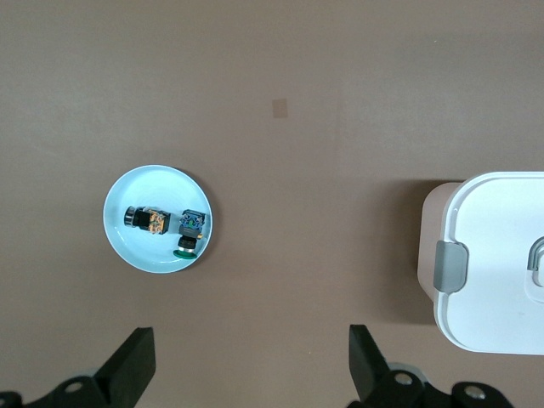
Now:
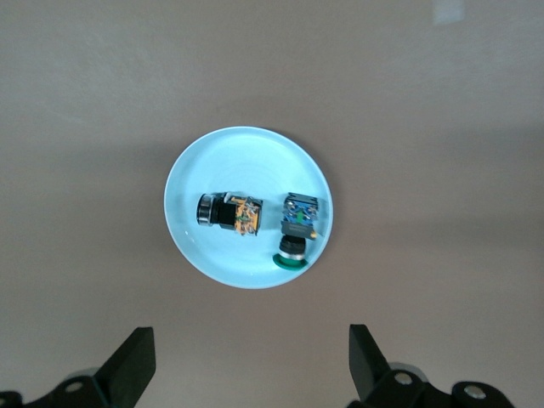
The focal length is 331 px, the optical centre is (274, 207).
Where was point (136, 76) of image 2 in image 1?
[95, 129]
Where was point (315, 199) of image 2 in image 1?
[204, 214]
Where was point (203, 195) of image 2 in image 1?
[130, 207]
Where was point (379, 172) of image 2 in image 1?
[243, 200]
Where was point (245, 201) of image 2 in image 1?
[157, 212]
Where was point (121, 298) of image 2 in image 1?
[63, 281]
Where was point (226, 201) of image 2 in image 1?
[144, 211]
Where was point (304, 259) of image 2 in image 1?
[194, 253]
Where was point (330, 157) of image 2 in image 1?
[213, 188]
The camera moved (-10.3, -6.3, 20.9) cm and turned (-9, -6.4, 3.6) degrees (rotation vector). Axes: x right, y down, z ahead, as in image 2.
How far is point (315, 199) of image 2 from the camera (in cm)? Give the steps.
In image 1: (204, 214)
Lens distortion: small
With the camera's turn undone = (204, 214) rotated by (9, 6.4, -3.6) degrees = (240, 165)
Disparity in x = 240 - 315 = -75 px
Pixels from centre = 240 - 274 = -34 px
Depth = (focal length * move right - pixels from centre * move ahead) / disparity = (331 * (-10.3) - (-34) * 20.9) / (-75) = (-3409.3 - (-710.6)) / (-75) = -2698.7 / (-75) = 36.0 cm
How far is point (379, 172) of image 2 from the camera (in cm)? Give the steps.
In image 1: (243, 200)
Lens distortion: small
With the camera's turn undone = (243, 200) rotated by (9, 6.4, -3.6) degrees = (278, 148)
Disparity in x = 278 - 379 = -101 px
Pixels from centre = 278 - 274 = 4 px
Depth = (focal length * move right - pixels from centre * move ahead) / disparity = (331 * (-10.3) - 4 * 20.9) / (-101) = (-3409.3 - 83.6) / (-101) = -3492.9 / (-101) = 34.6 cm
